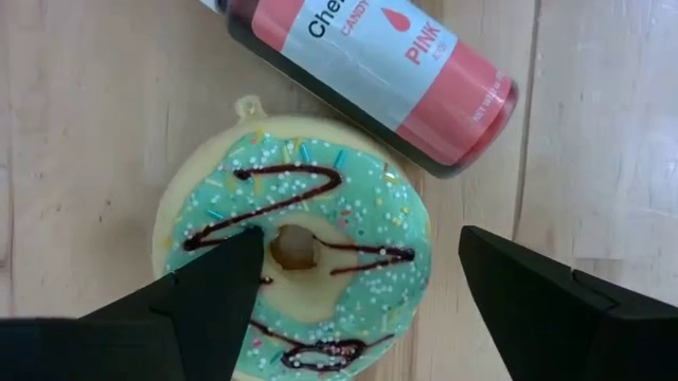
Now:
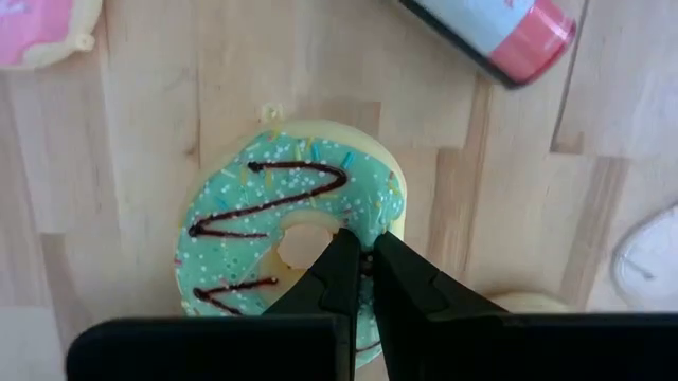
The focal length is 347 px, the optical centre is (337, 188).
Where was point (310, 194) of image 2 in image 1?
moved
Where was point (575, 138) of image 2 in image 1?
[544, 236]
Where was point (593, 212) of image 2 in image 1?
hidden
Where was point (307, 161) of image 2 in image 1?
moved
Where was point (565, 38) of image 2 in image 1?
[502, 104]
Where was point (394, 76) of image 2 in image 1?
hidden
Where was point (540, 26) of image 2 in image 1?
[464, 88]
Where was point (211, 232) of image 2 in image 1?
moved
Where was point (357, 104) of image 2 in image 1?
hidden
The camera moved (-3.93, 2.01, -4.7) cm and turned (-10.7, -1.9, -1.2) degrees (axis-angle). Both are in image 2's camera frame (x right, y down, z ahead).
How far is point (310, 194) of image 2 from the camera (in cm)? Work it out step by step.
In image 1: it moved, so can't triangulate
Estimated depth ≈ 9.6 cm
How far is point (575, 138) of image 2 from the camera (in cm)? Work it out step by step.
In image 1: (544, 236)
Lens distortion: small
Without the rotation = (544, 236) rotated by (10.7, 1.9, 1.2) degrees = (557, 176)
Parallax in y = 176 - 138 = 38 px
Pixels from centre = 176 - 188 = -12 px
Depth = (focal length × move down - pixels from centre × move ahead) / parallax = (347 × 2.01 - (-12) × (-4.7)) / 38 = (697.47 - 56.4) / 38 = 641.07 / 38 = 16.9 cm
